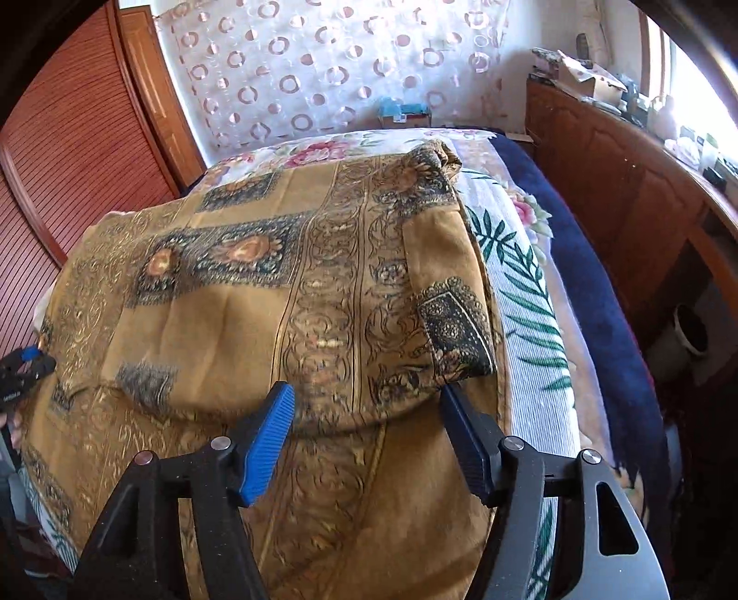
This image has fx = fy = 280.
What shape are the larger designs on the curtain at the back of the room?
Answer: They are round rings.
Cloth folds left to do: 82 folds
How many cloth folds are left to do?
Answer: 82 folds
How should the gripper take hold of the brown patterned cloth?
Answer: Pinch it gently by an edge and lift slowly so it doesn't snag or drag the bedding beneath.
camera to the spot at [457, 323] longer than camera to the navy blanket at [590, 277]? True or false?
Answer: False.
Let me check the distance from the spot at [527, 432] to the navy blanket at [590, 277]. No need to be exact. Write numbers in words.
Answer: Fifty-four centimetres.
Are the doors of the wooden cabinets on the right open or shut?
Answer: The cabinet doors are shut.
